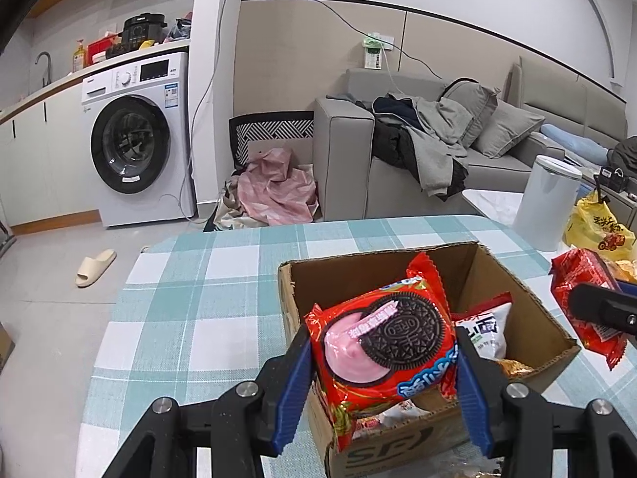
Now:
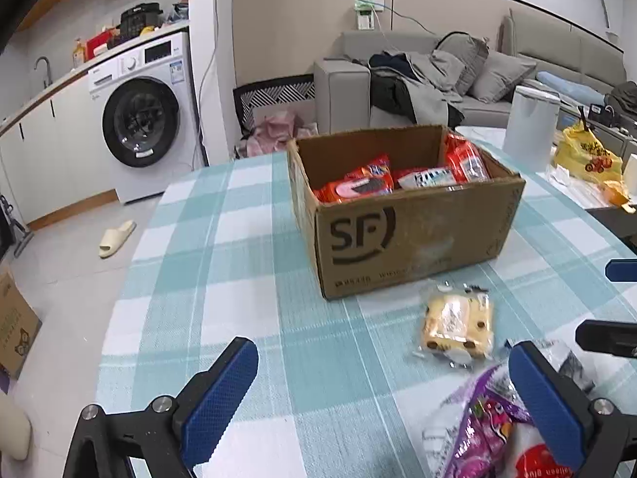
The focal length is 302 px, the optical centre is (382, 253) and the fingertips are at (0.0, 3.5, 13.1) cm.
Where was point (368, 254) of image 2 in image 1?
[389, 457]
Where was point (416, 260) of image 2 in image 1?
[440, 445]
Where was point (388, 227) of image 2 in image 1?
[420, 438]
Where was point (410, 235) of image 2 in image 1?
[443, 435]
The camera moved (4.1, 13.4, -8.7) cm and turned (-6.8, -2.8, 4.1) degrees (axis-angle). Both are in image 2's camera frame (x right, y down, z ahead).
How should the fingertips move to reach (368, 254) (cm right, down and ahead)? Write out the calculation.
Same point in image 1: (389, 457)
Lens distortion: too large to triangulate
Estimated depth ≈ 30.4 cm
Right of the camera = (x − centre x) × depth ÷ focal length = (368 − 382) × 30.4 ÷ 302 = -1.4 cm
Down from the camera = (y − centre y) × depth ÷ focal length = (254 − 253) × 30.4 ÷ 302 = 0.1 cm
From the fingertips = (right, down, depth) − fingertips = (-1.4, 0.1, 30.4) − (0.0, 3.5, 13.1) = (-1.4, -3.4, 17.3) cm
Between the fingers? no
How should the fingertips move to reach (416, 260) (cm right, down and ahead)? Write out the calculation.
Same point in image 1: (440, 445)
Lens distortion: too large to triangulate
Estimated depth ≈ 33.5 cm
Right of the camera = (x − centre x) × depth ÷ focal length = (416 − 382) × 33.5 ÷ 302 = 3.8 cm
Down from the camera = (y − centre y) × depth ÷ focal length = (260 − 253) × 33.5 ÷ 302 = 0.8 cm
From the fingertips = (right, down, depth) − fingertips = (3.8, 0.8, 33.5) − (0.0, 3.5, 13.1) = (3.8, -2.7, 20.4) cm
Between the fingers? no
